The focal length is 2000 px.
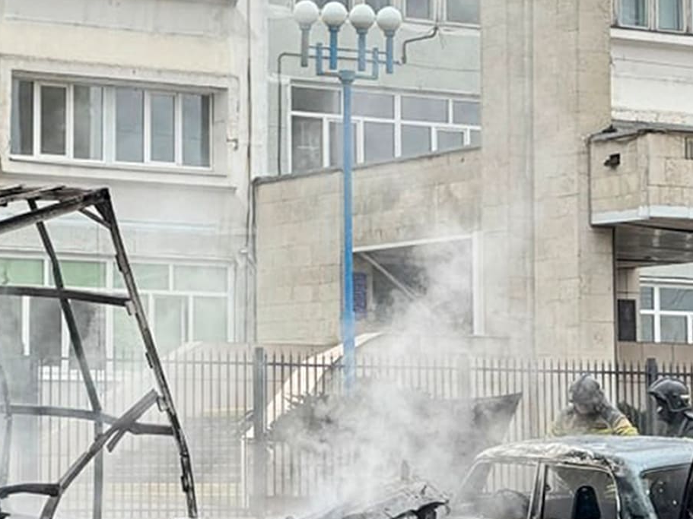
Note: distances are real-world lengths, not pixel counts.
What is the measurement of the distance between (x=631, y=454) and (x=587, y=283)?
1381 centimetres

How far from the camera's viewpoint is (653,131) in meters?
26.6

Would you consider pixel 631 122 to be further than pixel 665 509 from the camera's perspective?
Yes

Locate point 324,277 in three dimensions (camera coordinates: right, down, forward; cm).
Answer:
(-37, 31, 3350)

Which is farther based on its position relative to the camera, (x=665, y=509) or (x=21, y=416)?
(x=21, y=416)

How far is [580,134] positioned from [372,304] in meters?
7.46

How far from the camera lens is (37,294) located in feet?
46.2

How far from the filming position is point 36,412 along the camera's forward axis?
13.7m

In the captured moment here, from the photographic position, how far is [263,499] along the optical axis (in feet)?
67.7

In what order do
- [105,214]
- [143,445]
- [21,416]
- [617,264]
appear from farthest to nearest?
[617,264], [143,445], [21,416], [105,214]

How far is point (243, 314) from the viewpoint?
3536 centimetres

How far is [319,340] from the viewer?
33358mm

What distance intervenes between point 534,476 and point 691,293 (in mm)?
29367

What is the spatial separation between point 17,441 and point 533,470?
5.61 meters

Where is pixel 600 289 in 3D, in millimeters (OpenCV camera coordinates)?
(3378, 397, 26982)

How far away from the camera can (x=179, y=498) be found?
20.4 m

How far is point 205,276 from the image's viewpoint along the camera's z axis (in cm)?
3525

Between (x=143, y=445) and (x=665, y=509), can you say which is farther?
(x=143, y=445)

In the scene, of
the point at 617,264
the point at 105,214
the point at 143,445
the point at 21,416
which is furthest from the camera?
the point at 617,264

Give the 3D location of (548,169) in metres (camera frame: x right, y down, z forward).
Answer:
(2.75, -1.24, 27.59)

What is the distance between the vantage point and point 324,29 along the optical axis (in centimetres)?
3753

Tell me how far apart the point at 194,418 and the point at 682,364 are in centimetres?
931

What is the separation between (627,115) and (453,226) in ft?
37.8
